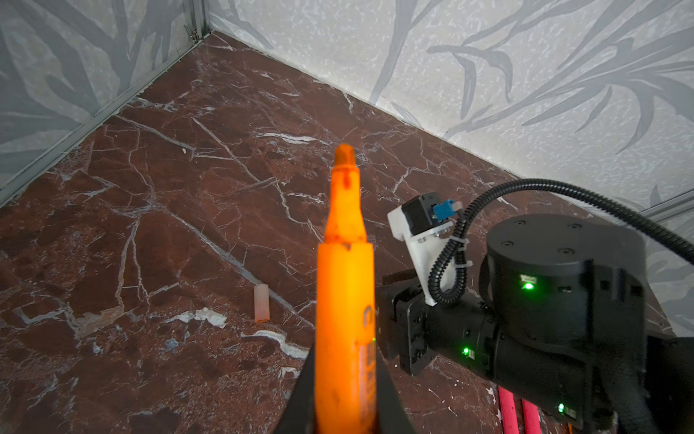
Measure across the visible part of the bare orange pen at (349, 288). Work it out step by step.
Physical span: about 1.4 cm
Edge pixels: (317, 288), (373, 288)
Span in the image = 373 - 317 = 56 px
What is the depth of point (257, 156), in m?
0.373
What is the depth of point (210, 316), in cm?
25.4
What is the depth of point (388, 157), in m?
0.478
